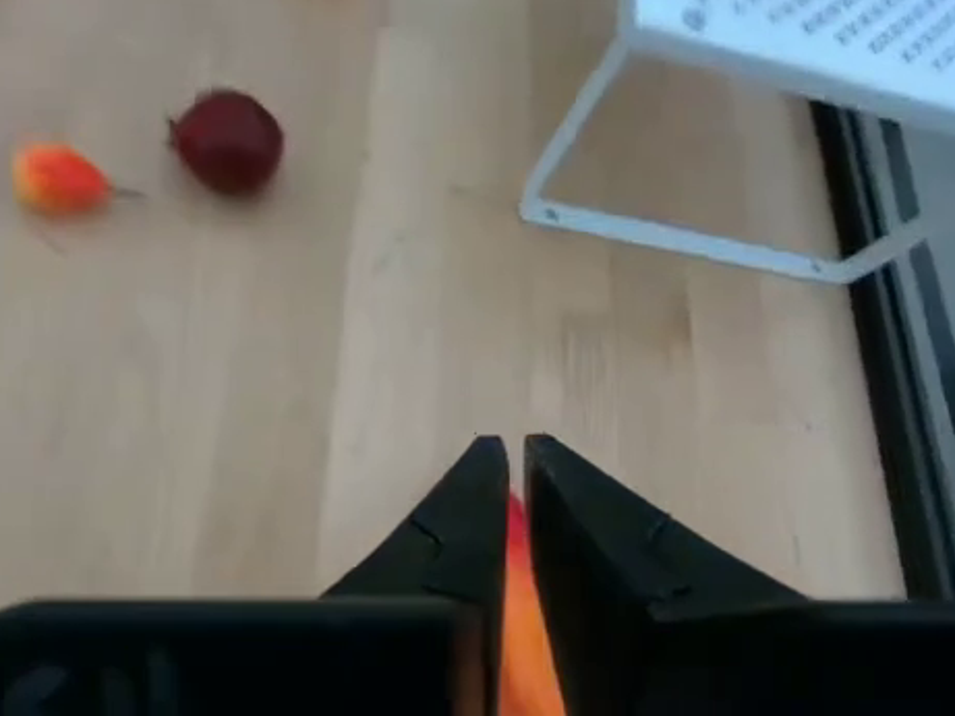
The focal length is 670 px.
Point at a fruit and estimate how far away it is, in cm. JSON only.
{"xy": [224, 139], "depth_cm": 29.4}
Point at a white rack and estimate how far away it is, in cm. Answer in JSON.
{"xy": [924, 46], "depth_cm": 28.1}
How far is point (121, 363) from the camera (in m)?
0.285
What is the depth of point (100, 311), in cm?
29.0
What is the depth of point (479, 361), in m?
0.328
